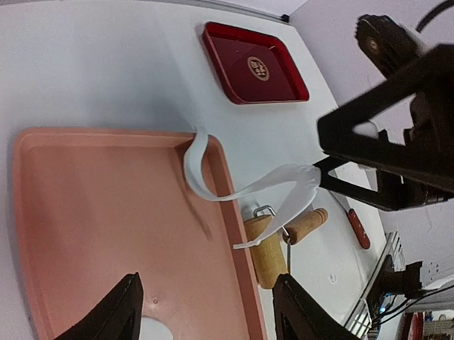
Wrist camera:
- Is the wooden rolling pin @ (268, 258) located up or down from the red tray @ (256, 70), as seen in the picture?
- Down.
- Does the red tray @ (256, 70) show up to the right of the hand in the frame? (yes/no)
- Yes.
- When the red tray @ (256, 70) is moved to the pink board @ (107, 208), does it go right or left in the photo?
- Left.
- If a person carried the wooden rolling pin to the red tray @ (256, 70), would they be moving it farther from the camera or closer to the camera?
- Farther.
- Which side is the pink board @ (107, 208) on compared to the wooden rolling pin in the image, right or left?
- Left.
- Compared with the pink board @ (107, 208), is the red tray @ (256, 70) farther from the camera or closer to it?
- Farther.
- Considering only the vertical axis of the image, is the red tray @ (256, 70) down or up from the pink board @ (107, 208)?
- Up.
